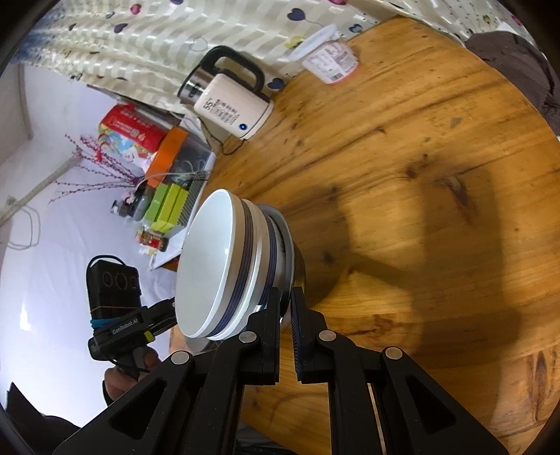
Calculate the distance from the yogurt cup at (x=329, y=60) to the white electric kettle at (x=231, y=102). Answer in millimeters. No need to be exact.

272 millimeters

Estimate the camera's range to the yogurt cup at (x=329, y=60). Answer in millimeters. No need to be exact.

262 millimeters

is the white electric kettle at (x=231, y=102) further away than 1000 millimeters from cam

no

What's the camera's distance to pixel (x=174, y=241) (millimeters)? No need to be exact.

788 millimeters

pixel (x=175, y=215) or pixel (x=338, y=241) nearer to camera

pixel (x=338, y=241)

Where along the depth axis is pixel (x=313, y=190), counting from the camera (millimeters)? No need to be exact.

258 millimeters

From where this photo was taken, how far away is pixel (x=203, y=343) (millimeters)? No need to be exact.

265 millimeters

